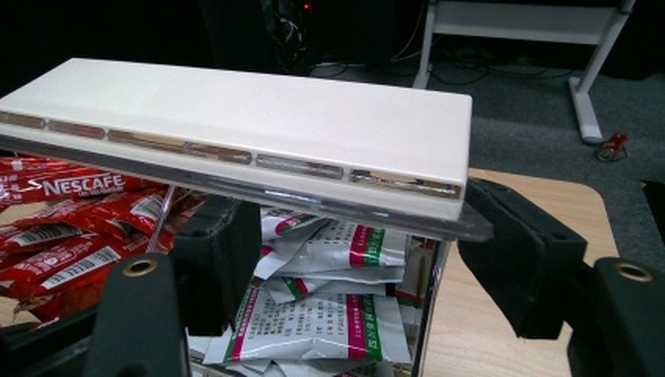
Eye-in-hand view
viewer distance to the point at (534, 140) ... 141.1 cm
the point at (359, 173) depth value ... 14.1 cm
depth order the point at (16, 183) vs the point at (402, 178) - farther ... the point at (16, 183)
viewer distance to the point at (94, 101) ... 19.1 cm
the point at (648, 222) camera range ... 110.7 cm
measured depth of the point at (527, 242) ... 7.4 cm
